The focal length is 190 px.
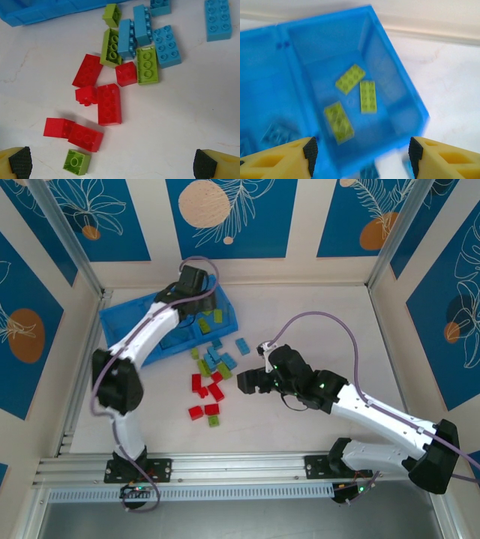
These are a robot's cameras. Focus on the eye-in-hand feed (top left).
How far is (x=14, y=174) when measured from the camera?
0.078 m

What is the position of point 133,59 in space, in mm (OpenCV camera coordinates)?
(23, -51, 337)

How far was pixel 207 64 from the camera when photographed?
0.949 feet

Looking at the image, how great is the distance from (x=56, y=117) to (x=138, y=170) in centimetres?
17.8

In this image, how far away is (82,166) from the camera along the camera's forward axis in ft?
0.943

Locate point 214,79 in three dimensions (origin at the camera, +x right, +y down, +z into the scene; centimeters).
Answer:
(13.4, -1.4, 27.9)

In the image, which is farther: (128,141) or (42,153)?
(42,153)

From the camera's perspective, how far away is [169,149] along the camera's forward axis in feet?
0.888

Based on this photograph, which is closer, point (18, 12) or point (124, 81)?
point (124, 81)

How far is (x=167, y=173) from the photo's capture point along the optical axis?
0.262 metres

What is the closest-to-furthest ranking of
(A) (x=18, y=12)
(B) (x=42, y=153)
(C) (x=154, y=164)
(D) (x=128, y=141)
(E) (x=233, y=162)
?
(E) (x=233, y=162)
(C) (x=154, y=164)
(D) (x=128, y=141)
(B) (x=42, y=153)
(A) (x=18, y=12)

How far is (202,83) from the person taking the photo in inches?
11.16

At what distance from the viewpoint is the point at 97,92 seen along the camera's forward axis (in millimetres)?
316

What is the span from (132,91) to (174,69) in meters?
0.075

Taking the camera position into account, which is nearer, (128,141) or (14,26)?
(128,141)

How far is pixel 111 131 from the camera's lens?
30.9cm

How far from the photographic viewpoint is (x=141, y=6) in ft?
1.078

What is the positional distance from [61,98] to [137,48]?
17.1 centimetres

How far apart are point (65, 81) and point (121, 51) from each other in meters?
0.134

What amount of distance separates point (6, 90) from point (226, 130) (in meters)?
0.444

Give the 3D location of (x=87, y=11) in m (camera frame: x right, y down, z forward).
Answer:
(-0.071, -0.172, 0.416)

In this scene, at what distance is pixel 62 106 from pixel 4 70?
219mm

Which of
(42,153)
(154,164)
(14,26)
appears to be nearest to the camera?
(154,164)
